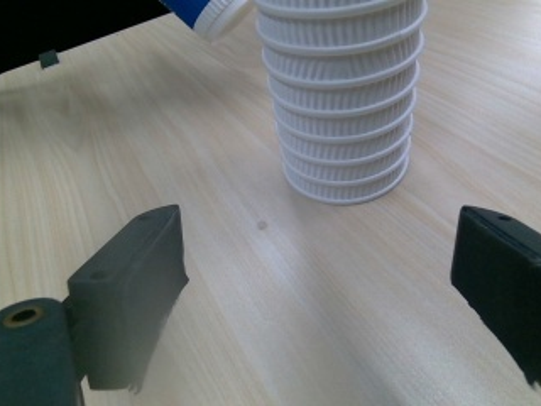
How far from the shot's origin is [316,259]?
187 millimetres

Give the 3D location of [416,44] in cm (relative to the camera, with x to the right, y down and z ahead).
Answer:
(6.5, -7.0, 15.9)

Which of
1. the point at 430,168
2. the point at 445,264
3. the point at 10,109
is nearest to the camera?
the point at 445,264

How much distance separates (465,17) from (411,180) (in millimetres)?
238

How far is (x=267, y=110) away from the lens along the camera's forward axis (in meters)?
0.293

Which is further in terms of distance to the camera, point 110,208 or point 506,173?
point 110,208

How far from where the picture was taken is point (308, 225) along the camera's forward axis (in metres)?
0.203

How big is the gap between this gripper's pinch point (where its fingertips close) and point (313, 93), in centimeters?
7.6

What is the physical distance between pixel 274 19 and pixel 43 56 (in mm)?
416

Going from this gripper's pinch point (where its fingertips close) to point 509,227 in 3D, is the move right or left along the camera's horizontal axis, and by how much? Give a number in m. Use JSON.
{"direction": "right", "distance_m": 0.041}

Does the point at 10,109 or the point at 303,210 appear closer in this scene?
the point at 303,210

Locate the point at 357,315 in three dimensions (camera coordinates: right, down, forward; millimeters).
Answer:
(39, 50, 163)

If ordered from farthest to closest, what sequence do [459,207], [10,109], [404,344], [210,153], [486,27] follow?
[10,109], [486,27], [210,153], [459,207], [404,344]

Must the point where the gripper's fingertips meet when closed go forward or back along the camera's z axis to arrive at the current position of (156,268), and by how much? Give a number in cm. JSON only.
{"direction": "back", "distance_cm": 3.2}

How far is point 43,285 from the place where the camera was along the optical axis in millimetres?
208

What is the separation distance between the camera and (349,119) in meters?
0.170

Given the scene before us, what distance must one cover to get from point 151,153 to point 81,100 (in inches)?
5.50

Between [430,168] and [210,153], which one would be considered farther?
[210,153]

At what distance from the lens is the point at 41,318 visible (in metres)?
0.062

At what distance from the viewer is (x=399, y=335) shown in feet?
0.503

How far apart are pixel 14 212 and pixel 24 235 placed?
3.1 cm

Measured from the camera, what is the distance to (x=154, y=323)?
80 millimetres

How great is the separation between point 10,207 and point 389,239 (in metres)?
0.255

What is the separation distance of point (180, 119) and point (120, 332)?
259mm

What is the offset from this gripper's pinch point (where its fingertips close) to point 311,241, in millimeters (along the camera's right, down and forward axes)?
(9, 14, 84)

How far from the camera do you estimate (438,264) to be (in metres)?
0.173

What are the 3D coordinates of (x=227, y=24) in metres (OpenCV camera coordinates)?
(-0.031, -0.130, 0.269)
